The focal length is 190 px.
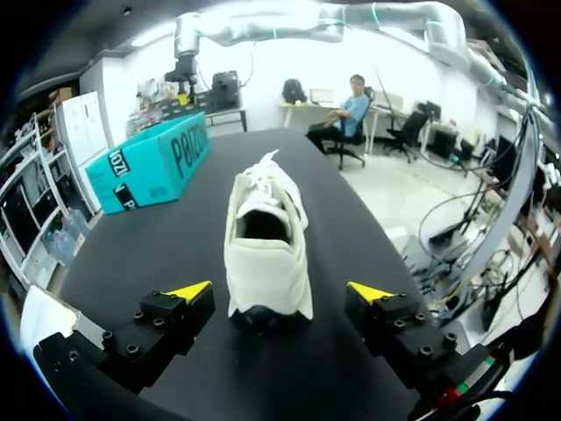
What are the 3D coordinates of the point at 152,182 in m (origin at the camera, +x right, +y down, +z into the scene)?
(-0.291, -0.073, 0.341)

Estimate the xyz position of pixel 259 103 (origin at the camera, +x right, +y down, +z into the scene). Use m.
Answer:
(-0.360, -1.851, 2.643)

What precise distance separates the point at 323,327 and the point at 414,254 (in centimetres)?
89.9

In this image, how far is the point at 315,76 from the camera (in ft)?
7.94

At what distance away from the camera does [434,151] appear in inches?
114.53

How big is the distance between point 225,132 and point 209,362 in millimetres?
3306

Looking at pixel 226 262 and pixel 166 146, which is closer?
pixel 226 262

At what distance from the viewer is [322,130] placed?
2.12 meters

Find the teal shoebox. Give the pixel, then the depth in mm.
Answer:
[158,162], 317 mm

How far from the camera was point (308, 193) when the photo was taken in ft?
1.23

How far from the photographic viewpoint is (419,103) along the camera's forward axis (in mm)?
1805

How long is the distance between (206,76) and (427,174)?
3.86m

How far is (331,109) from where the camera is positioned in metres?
2.26

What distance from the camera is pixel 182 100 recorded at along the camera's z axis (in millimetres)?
450

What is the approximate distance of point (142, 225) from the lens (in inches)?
12.47

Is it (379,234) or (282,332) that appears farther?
(379,234)

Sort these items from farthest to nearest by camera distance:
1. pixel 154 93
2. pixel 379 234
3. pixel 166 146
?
1. pixel 154 93
2. pixel 166 146
3. pixel 379 234

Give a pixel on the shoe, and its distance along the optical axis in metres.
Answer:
(263, 246), 0.110 metres
